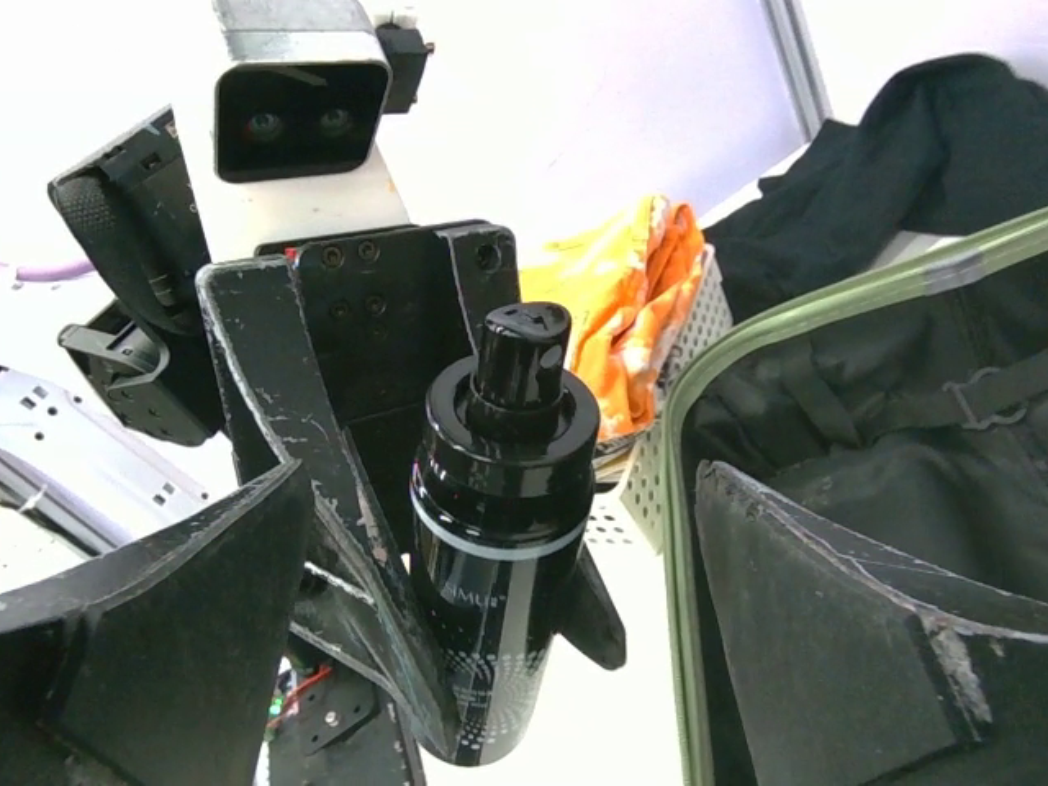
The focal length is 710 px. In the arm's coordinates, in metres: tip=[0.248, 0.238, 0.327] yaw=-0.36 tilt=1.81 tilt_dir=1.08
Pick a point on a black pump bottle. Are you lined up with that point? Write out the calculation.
Black pump bottle: pixel (505, 457)
Where the gripper would land if it went straight down: (501, 474)
Gap right in the image ~ 0.009 m
Gap up in the image ~ -0.015 m, after correcting for the viewing angle (in raw pixels, the point is above the landing spot)
Image right, in the arm's axes = (cos(yaw), sin(yaw)) = (cos(-0.36), sin(-0.36)) = (0.936, -0.352)
Image up, in the arm's axes = (-sin(yaw), cos(yaw)) = (0.352, 0.936)
Move = gap right * image right + gap up * image up = 0.009 * (0.936, -0.352) + (-0.015) * (0.352, 0.936) = (0.003, -0.017) m
Goal = tip + move = (0.248, 0.238) + (0.003, -0.017) = (0.251, 0.221) m
Length of the move = sqrt(0.003**2 + (-0.017)**2) = 0.017 m
Lined up (within 0.02 m)? 0.017 < 0.02, so yes
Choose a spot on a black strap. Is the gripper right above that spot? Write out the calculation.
Black strap: pixel (983, 402)
Where the gripper would land if it went straight down: (501, 474)
Gap right in the image ~ 0.192 m
Gap up in the image ~ 0.251 m
Image right, in the arm's axes = (cos(yaw), sin(yaw)) = (cos(-0.36), sin(-0.36)) = (0.936, -0.352)
Image up, in the arm's axes = (-sin(yaw), cos(yaw)) = (0.352, 0.936)
Move = gap right * image right + gap up * image up = 0.192 * (0.936, -0.352) + 0.251 * (0.352, 0.936) = (0.268, 0.167) m
Goal = tip + move = (0.248, 0.238) + (0.268, 0.167) = (0.516, 0.405) m
Length of the move = sqrt(0.268**2 + 0.167**2) = 0.316 m
Lined up (within 0.02 m)? 0.316 >= 0.02, so no
